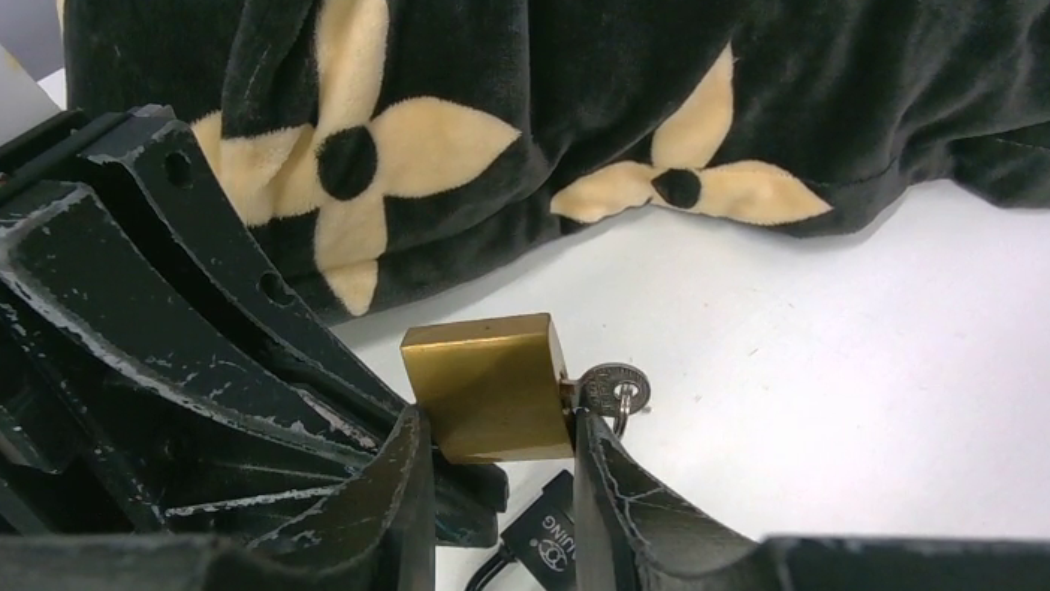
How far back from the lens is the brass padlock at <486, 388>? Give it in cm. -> Depth: 13.4 cm.
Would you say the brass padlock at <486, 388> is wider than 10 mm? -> Yes
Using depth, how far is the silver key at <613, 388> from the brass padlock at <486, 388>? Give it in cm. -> 3.0 cm or so.
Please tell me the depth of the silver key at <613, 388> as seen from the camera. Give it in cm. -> 14.5 cm or so.
